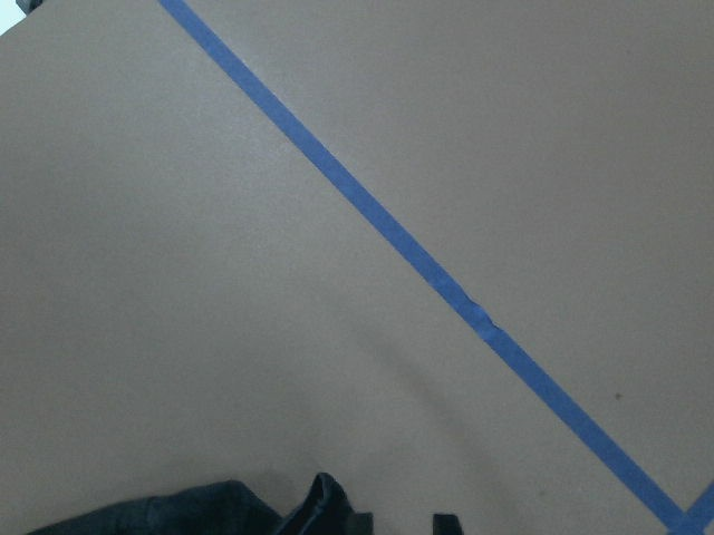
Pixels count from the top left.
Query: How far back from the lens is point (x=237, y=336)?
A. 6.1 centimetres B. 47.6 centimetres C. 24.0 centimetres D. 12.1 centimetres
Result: C
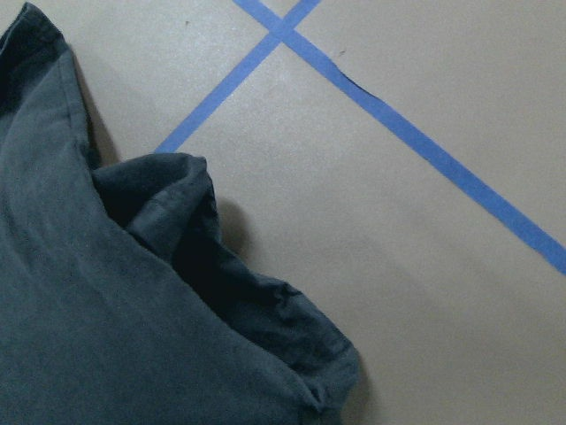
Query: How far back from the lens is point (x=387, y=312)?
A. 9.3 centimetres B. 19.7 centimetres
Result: B
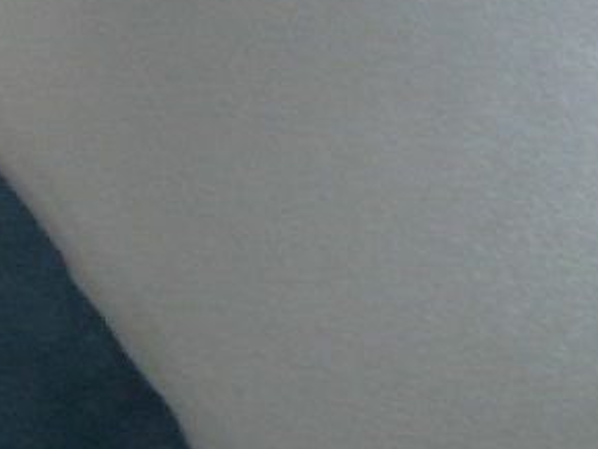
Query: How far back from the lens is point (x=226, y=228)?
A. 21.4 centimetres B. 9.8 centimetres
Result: A
